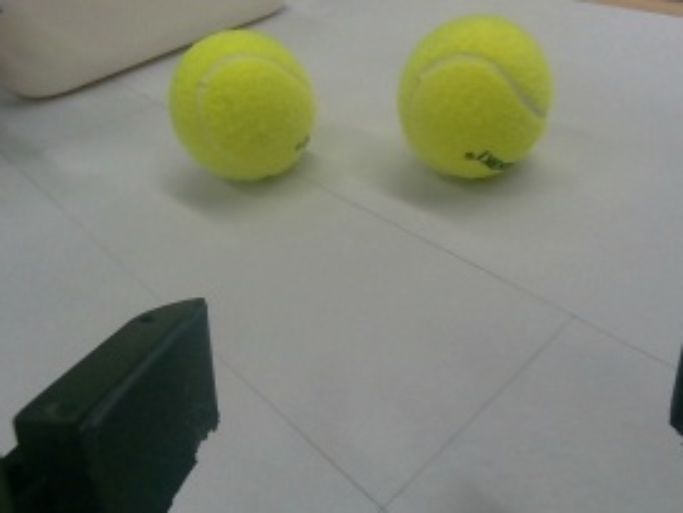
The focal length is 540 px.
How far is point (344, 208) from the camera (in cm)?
24.6
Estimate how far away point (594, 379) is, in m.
0.17
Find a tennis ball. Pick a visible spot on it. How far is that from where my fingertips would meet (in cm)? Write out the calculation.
Where the fingertips would meet: at (434, 341), depth: about 11.2 cm
Tennis ball: at (476, 81), depth: about 20.9 cm
Forward = object depth - fingertip depth = 20.9 - 11.2 = 9.7 cm
Right of the fingertips: about 2.4 cm
Down from the fingertips: about -9.3 cm
Straight-line distance = sqrt(forward^2 + right^2 + down^2) = sqrt(9.7^2 + 2.4^2 + (-9.3)^2) = 13.7 cm
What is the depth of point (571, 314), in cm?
18.9
